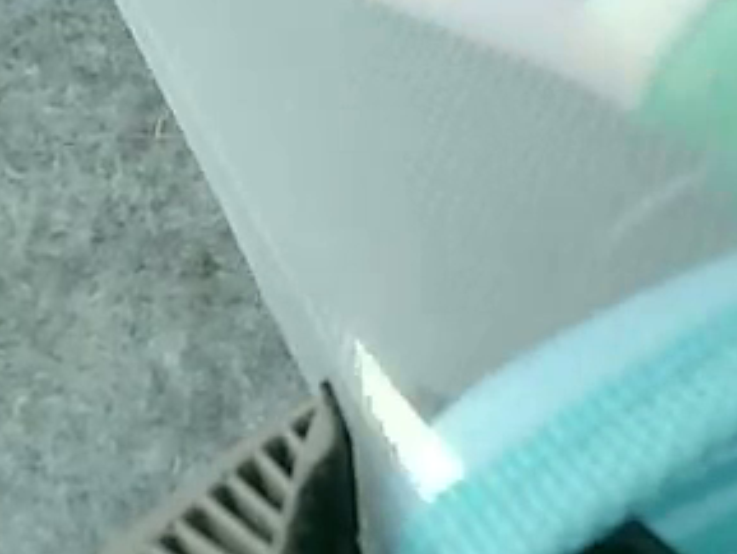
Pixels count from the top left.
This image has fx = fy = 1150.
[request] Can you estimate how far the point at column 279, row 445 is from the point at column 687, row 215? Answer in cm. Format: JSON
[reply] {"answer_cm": 9.1}
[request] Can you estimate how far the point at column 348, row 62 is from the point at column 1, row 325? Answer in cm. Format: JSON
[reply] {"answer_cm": 7.0}
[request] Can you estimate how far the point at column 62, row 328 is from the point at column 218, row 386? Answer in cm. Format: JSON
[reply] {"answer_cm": 2.7}
